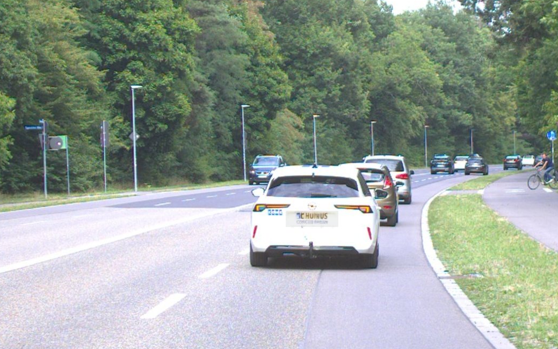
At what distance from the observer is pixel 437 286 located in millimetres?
22128

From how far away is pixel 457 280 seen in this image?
23681 millimetres

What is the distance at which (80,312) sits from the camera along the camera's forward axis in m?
17.8

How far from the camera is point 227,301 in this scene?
19452 millimetres

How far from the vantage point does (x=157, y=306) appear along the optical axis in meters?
18.7

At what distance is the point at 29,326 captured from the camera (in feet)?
53.9

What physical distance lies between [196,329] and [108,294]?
13.8 feet

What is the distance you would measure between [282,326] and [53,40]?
64.0 metres

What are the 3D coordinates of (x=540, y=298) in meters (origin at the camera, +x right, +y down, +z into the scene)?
(2.78, 1.31, 19.56)

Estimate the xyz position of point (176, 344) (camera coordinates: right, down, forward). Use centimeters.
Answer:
(-83, 137, 1496)

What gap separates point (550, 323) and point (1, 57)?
58.5m

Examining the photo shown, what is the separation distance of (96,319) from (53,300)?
2.32 meters

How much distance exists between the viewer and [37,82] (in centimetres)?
7549

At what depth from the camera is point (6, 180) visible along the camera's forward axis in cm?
7390

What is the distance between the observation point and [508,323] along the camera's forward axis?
56.0 feet

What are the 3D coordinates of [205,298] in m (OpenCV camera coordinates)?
(-0.78, 1.31, 19.60)

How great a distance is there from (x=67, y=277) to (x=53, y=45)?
2196 inches
